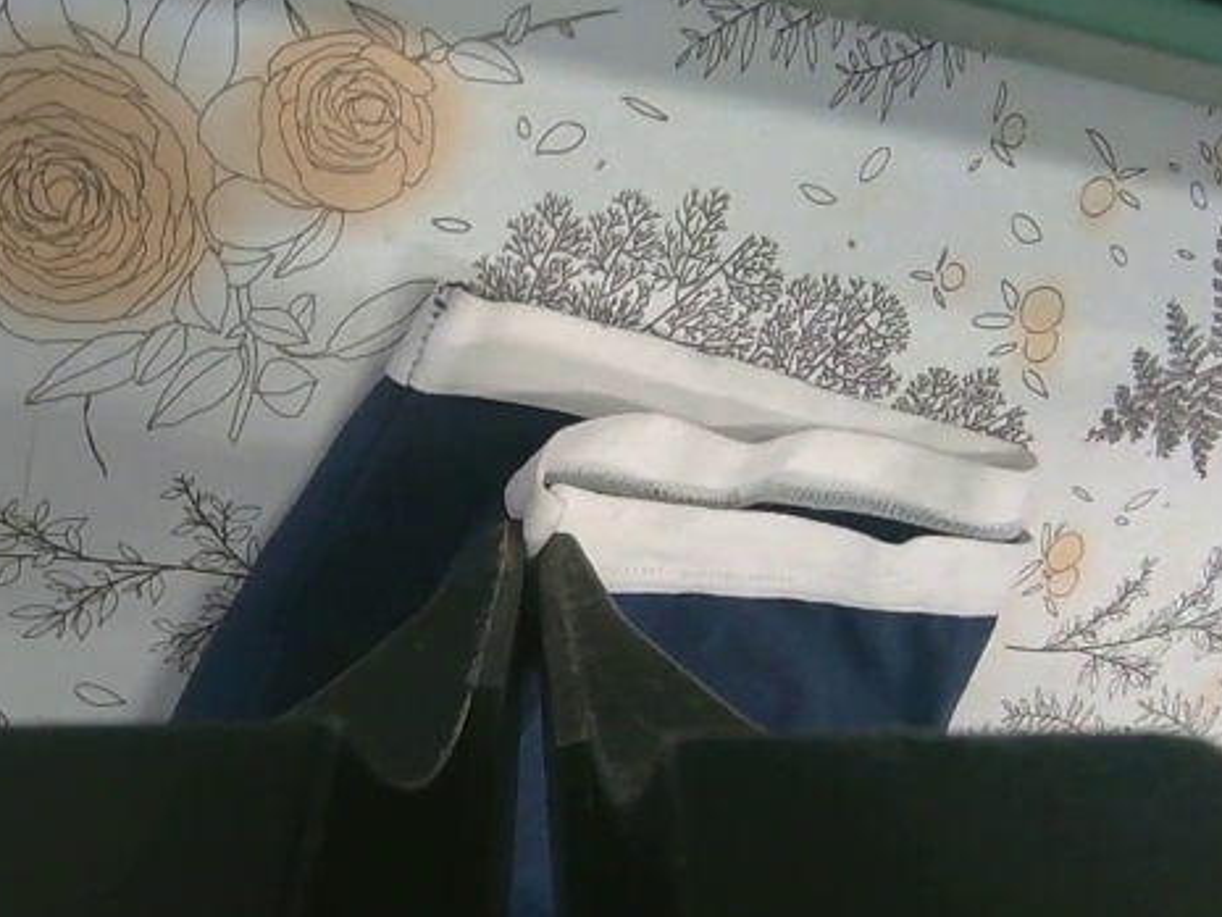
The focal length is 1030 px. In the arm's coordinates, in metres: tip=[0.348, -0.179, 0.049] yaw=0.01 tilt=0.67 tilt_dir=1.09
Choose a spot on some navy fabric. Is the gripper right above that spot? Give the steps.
Navy fabric: at (416, 471)
Spot straight below the gripper: (476, 494)
Offset right in the picture ≈ -0.011 m
Offset up in the picture ≈ 0.005 m
Picture right, in the arm's axes = (cos(yaw), sin(yaw)) = (cos(0.01), sin(0.01)) = (1.000, 0.010)
Picture up, in the arm's axes = (-sin(yaw), cos(yaw)) = (-0.010, 1.000)
Move = offset right × picture right + offset up × picture up = -0.011 × (1.000, 0.010) + 0.005 × (-0.010, 1.000) = (-0.011, 0.005) m
Goal = tip + move = (0.348, -0.179) + (-0.011, 0.005) = (0.337, -0.174) m
Distance to move = √((-0.011)² + 0.005²) = 0.012 m
Lined up (within 0.02 m)? 0.012 < 0.02, so yes
